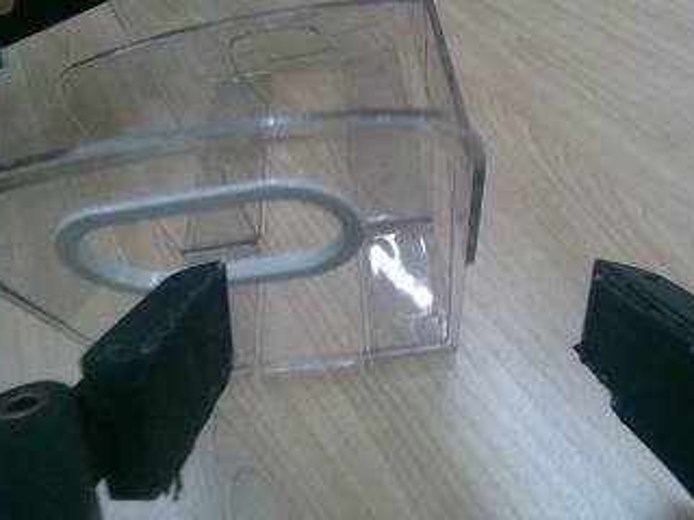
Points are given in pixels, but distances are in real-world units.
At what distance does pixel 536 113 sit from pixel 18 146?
1.231 feet

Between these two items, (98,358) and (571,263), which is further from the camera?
(571,263)

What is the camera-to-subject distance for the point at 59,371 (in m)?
0.251

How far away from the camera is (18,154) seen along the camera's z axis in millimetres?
360

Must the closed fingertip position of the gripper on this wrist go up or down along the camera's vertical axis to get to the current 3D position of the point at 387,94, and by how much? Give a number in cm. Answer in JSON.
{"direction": "up", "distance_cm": 12.0}

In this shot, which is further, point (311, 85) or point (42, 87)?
point (42, 87)

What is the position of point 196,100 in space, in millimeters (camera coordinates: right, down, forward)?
(-113, -120, 359)

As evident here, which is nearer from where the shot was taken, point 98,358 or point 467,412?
point 98,358

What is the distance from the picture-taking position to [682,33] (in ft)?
0.978

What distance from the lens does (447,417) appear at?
20.1 cm

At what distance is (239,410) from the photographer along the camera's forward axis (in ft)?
0.723

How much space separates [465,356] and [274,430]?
3.64 inches

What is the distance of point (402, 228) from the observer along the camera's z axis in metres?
0.258

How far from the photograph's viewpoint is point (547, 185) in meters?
0.255

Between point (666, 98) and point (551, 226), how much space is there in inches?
4.71

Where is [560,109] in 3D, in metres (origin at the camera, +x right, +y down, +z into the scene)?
(0.131, -0.093, 0.283)

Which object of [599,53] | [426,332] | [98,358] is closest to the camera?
[98,358]

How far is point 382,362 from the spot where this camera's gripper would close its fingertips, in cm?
11.6

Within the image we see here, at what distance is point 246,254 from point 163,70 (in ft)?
0.672

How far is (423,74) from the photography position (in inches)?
12.80

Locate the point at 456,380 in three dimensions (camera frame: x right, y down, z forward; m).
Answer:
(0.049, 0.054, 0.209)

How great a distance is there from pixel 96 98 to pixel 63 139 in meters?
0.045

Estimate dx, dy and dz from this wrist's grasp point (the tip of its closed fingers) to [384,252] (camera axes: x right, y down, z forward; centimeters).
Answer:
(0.7, -1.0, 14.0)

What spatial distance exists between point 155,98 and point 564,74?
0.975 feet

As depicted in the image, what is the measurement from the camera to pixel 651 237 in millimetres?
227

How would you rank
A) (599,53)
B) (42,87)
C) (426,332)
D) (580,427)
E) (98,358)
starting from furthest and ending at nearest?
(42,87) → (599,53) → (426,332) → (580,427) → (98,358)

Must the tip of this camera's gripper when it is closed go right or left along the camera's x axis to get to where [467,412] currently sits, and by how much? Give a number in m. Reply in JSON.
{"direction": "right", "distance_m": 0.038}
